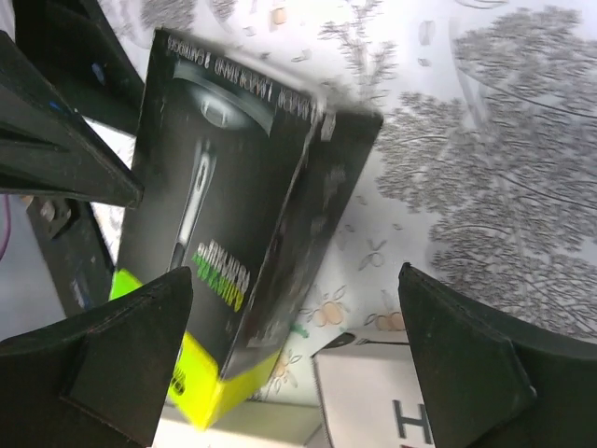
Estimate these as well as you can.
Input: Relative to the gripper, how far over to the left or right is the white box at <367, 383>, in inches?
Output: right by 1.2 in
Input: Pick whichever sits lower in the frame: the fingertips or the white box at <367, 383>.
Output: the white box at <367, 383>
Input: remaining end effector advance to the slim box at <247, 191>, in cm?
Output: approximately 2.3 cm
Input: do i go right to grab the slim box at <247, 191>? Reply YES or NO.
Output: NO
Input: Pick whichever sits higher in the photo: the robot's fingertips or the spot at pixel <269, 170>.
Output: the spot at pixel <269, 170>
